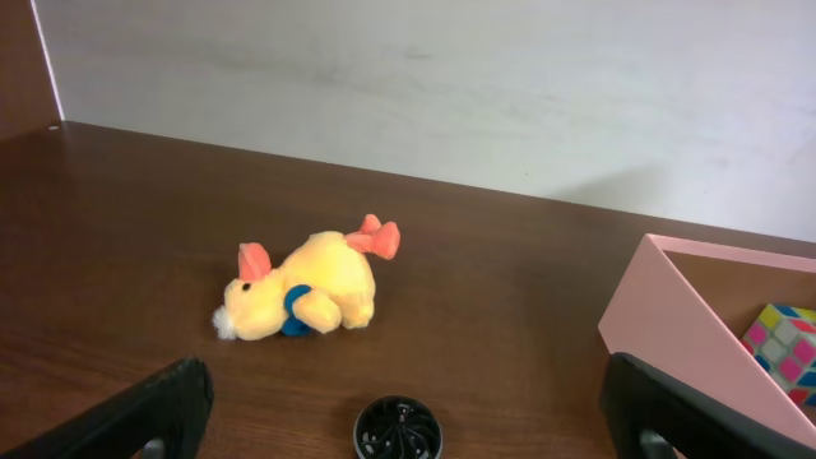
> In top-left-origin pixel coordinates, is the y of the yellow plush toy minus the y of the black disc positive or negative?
Negative
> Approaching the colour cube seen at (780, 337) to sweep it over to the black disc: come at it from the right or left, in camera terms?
Right
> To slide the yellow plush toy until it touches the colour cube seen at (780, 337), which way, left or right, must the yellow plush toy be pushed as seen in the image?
Right
